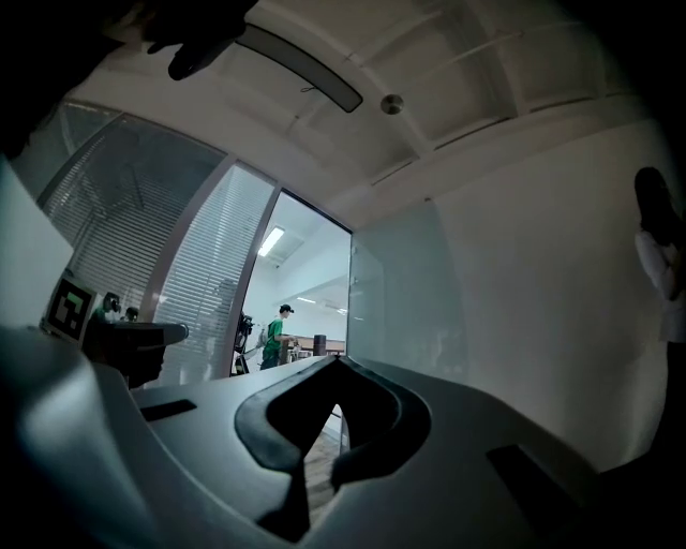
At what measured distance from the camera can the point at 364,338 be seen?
1233 mm

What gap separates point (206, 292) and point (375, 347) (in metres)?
1.173

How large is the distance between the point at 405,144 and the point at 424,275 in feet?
7.138

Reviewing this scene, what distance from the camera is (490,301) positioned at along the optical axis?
0.725 metres

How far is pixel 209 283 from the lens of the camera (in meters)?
0.773

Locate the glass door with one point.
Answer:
(403,305)

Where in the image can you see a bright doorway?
[312,288]

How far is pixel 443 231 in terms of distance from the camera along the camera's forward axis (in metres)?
1.053

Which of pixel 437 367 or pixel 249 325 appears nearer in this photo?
pixel 437 367

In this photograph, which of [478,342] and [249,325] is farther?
[249,325]

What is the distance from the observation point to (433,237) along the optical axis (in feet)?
3.593

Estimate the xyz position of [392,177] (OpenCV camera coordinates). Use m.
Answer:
(0.805, -1.588, 2.303)

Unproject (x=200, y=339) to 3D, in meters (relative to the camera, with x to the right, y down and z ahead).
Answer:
(-0.758, 0.338, 0.671)

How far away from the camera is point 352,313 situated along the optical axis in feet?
4.619

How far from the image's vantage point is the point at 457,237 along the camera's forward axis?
97.1cm

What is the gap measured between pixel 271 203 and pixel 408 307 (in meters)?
1.298

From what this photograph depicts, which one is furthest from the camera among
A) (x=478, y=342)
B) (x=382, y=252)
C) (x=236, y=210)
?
(x=382, y=252)

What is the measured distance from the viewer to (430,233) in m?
1.121

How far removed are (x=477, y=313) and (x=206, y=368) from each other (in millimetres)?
1530
